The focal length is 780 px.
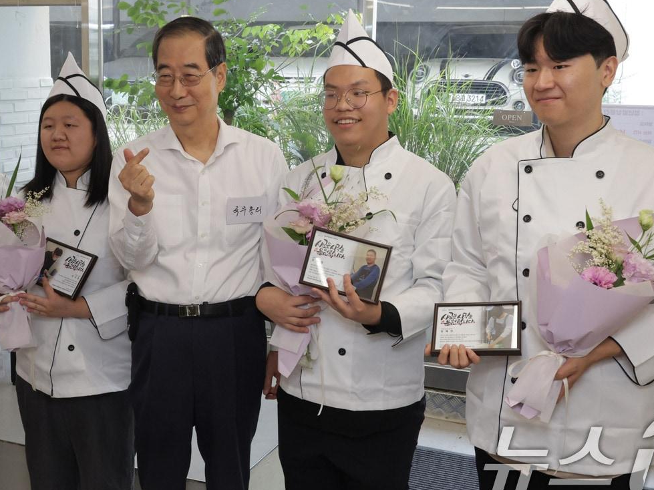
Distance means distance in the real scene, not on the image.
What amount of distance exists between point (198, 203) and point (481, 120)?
2.11 m

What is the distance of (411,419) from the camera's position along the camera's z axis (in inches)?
81.1

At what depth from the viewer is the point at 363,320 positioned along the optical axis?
1932 millimetres

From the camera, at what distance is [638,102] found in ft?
12.0

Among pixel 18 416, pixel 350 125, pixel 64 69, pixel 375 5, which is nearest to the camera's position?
pixel 350 125

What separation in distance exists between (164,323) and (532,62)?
1163mm

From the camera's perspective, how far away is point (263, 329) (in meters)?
2.29

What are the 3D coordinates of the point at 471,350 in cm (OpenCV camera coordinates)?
(32, 23, 175)

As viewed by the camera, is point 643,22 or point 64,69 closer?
point 64,69

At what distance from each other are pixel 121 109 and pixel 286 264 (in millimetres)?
2784

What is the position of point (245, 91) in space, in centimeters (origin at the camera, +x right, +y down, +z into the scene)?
(-42, -79, 398)

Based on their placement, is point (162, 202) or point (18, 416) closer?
point (162, 202)

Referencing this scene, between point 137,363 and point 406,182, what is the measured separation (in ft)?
2.98

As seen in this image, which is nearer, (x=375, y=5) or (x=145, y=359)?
(x=145, y=359)

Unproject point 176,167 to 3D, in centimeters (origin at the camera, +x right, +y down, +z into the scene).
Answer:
(-43, -23, 223)

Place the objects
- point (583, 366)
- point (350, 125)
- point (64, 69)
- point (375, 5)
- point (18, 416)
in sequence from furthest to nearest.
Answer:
point (375, 5) → point (18, 416) → point (64, 69) → point (350, 125) → point (583, 366)

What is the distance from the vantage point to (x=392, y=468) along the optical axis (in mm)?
2016

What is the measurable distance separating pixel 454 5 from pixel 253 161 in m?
2.02

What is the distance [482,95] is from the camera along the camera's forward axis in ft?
12.8

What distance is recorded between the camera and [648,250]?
1702mm

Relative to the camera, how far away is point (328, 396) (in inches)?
79.6

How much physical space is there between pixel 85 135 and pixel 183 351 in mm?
744

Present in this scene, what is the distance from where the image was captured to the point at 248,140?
7.58 feet
